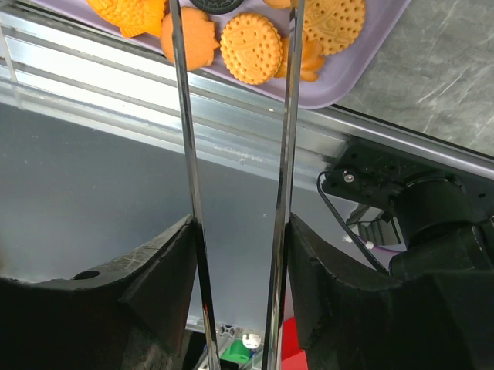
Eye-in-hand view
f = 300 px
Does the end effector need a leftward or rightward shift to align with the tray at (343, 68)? Right
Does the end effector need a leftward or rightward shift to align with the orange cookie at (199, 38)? Left
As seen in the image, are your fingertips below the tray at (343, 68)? Yes
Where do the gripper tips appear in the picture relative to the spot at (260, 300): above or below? Above
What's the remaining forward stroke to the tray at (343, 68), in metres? ~0.13 metres
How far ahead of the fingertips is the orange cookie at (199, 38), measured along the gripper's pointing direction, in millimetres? ~133 millimetres
